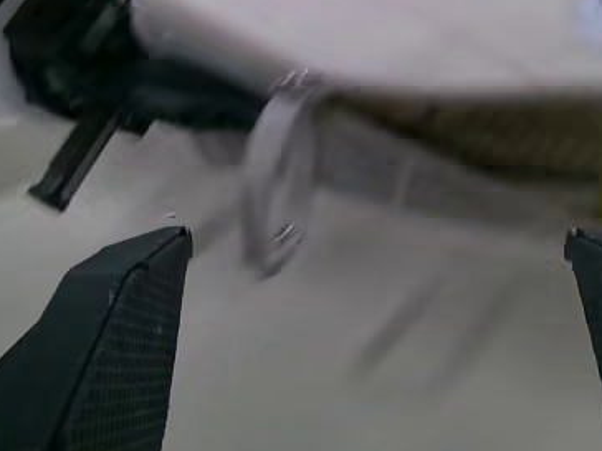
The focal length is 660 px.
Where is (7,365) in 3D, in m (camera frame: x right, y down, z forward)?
(-0.029, 0.014, 0.067)

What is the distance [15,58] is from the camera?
0.22 meters

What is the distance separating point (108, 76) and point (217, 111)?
0.150ft

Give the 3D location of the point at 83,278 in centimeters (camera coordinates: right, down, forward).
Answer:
(-2.5, 0.6, 7.8)

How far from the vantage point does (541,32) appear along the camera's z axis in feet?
1.31

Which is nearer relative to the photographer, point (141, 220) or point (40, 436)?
point (40, 436)

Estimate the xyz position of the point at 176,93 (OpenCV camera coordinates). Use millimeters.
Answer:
(-42, -44, 220)

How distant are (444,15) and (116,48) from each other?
251mm

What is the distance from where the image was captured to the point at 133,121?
0.24 meters

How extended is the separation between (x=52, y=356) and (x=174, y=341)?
0.101 feet

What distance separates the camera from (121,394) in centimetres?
7.3

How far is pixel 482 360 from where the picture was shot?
0.23 metres

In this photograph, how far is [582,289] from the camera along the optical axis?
0.10 metres

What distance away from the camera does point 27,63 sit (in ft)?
0.73

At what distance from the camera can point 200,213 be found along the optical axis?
0.877 ft

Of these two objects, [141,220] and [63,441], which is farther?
[141,220]

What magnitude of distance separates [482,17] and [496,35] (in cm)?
2.3

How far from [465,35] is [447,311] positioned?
0.723 ft

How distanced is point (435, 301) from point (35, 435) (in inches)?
7.72

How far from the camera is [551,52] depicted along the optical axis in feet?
1.26
